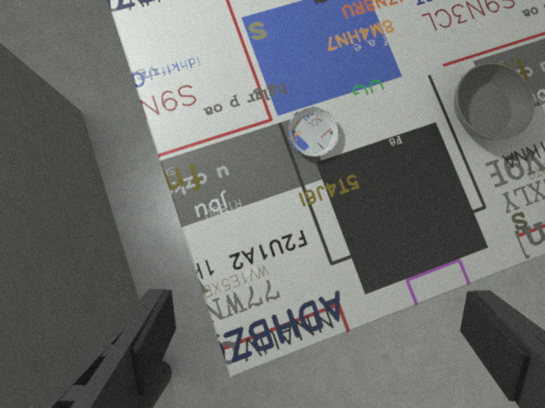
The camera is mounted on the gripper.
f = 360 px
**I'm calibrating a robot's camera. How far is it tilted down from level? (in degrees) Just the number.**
81

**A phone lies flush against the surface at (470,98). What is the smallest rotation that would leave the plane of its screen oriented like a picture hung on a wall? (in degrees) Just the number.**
90

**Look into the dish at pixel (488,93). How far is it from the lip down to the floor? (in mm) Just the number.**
19

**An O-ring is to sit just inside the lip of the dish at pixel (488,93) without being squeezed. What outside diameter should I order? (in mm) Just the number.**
79

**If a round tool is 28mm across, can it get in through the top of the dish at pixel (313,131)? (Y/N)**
Y

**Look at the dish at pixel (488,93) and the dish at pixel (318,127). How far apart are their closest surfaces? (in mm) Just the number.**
121

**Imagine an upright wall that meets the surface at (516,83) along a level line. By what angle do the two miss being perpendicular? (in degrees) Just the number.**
68

